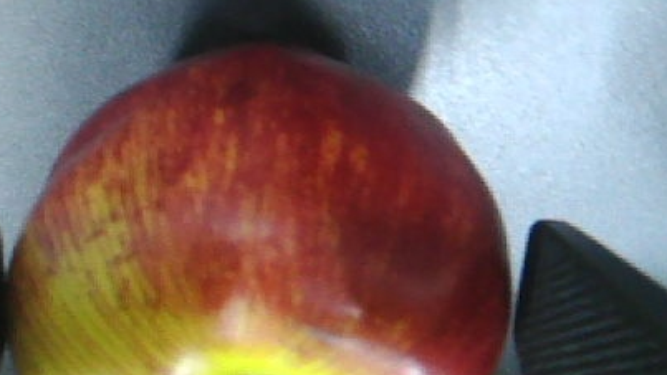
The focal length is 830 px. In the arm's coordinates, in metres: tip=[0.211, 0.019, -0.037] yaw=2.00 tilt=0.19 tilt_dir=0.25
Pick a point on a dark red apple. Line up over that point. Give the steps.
Dark red apple: pixel (259, 268)
Going straight down, the gripper lands at: (266, 289)
Gap right in the image ~ 0.000 m
Gap up in the image ~ 0.021 m
Image right, in the arm's axes = (cos(yaw), sin(yaw)) = (cos(2.00), sin(2.00)) = (-0.416, 0.909)
Image up, in the arm's axes = (-sin(yaw), cos(yaw)) = (-0.909, -0.416)
Move = gap right * image right + gap up * image up = 0.000 * (-0.416, 0.909) + 0.021 * (-0.909, -0.416) = (-0.019, -0.009) m
Goal = tip + move = (0.211, 0.019) + (-0.019, -0.009) = (0.192, 0.010) m
Length of the move = sqrt((-0.019)**2 + (-0.009)**2) = 0.021 m
Lined up already (within 0.02 m)? 0.021 >= 0.02, so no
